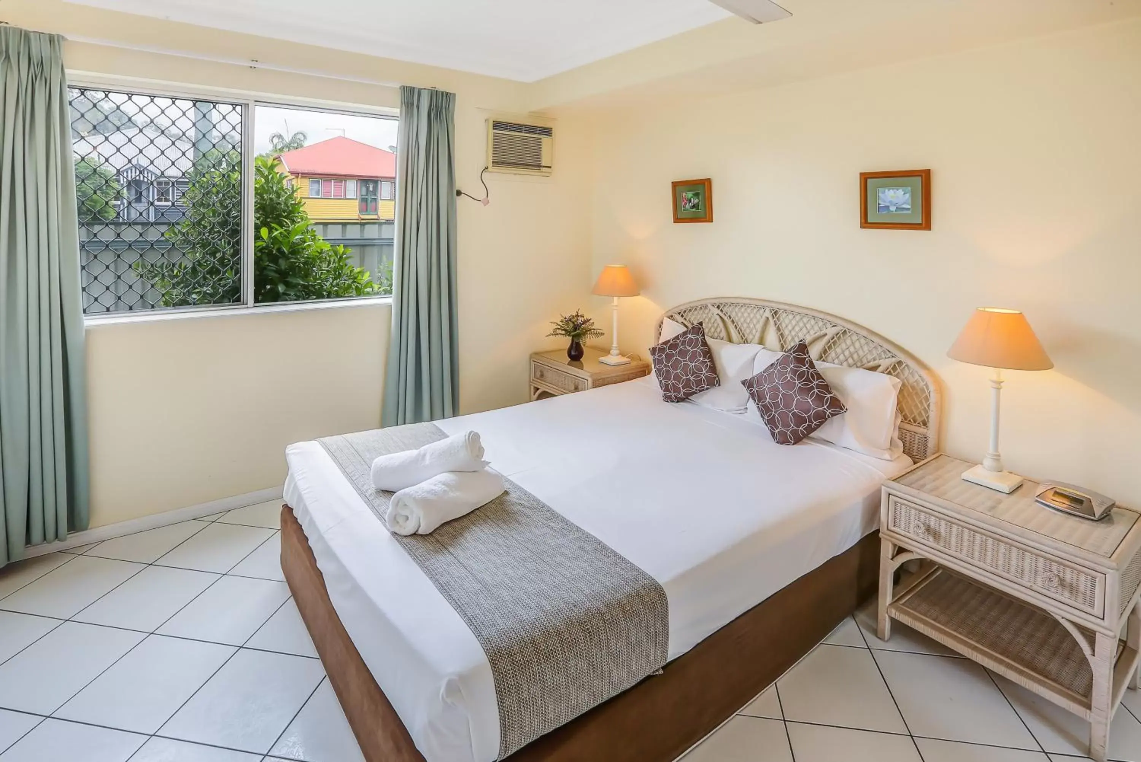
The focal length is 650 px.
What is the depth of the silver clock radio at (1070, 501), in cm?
220.1
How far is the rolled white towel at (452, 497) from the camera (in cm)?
209.2
